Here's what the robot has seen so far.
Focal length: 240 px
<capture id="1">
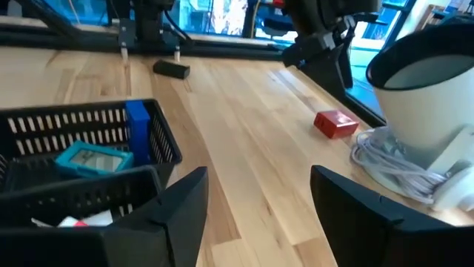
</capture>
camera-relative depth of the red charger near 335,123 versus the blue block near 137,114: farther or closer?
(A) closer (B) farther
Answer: (B)
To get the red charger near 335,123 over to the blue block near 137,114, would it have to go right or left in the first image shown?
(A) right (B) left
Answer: (B)
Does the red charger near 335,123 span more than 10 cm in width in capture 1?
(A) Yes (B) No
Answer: (B)
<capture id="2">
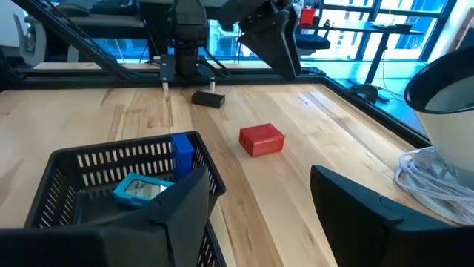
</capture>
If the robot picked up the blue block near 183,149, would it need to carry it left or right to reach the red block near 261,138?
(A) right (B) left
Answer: (A)
